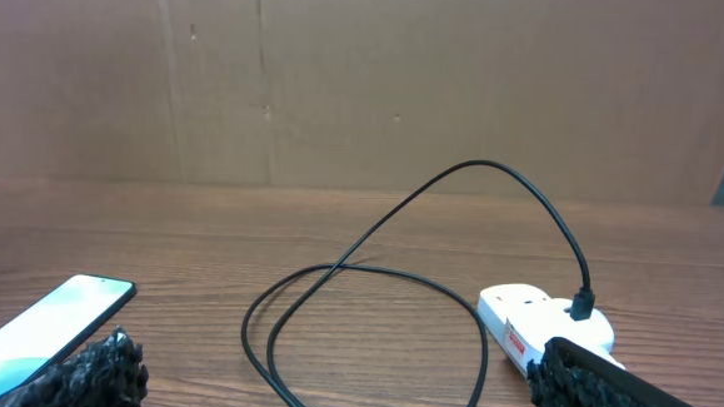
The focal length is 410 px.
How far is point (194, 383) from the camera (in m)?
0.308
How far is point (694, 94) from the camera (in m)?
0.535
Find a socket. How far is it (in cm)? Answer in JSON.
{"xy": [537, 322], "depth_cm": 29.4}
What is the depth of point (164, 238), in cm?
50.2
